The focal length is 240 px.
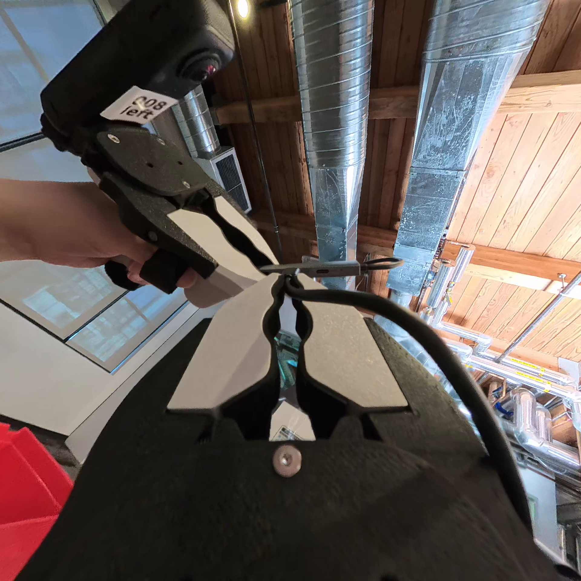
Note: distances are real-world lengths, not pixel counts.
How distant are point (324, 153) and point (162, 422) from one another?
1.992 m

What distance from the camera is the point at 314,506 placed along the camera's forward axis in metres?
0.044

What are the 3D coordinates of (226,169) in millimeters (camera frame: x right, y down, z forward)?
(-642, -1218, 2444)

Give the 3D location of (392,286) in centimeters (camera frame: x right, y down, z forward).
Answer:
(99.8, -4.3, 238.9)

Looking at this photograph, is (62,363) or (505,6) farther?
(62,363)

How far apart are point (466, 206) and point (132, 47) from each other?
8.795ft

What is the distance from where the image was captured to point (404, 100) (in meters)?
1.660

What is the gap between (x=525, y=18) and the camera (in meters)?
1.035

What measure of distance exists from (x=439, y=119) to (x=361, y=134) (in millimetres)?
470

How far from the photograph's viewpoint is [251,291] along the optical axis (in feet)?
0.363

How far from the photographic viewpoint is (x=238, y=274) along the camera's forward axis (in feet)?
0.504

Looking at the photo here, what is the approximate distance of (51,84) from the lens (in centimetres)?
13.0

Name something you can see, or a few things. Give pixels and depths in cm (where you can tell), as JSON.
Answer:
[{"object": "black cable", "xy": [408, 330]}, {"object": "hub", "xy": [330, 268], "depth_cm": 17.0}, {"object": "red bin", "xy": [25, 487], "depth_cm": 39.1}]

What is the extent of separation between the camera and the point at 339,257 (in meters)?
2.415

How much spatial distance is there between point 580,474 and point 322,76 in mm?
3908

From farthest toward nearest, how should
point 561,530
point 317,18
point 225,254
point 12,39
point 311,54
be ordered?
point 561,530 > point 12,39 > point 311,54 > point 317,18 > point 225,254

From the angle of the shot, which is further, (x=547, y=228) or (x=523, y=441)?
(x=523, y=441)

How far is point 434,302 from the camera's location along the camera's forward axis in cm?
222.3
